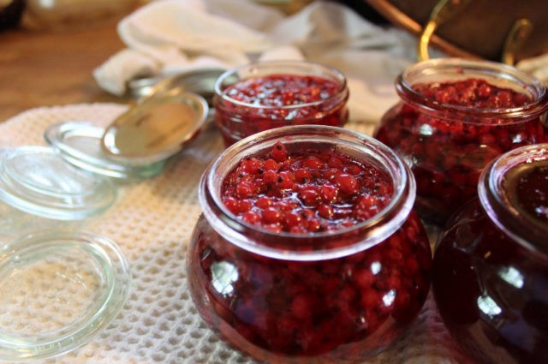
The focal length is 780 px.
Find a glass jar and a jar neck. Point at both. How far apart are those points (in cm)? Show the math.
Glass jar: at (278, 97), depth ~ 48.8 cm
Jar neck: at (308, 240), depth ~ 34.5 cm
Difference in the image plane ~ 7.9 cm
Depth difference = 48.8 - 34.5 = 14.3 cm
Total distance = sqrt(difference in the image plane**2 + depth difference**2) = sqrt(7.9**2 + 14.3**2) = 16.3 cm
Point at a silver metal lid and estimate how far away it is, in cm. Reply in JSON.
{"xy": [155, 128], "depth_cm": 53.1}
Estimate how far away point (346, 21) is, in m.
0.681
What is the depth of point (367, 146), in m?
0.399
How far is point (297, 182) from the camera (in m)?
0.386
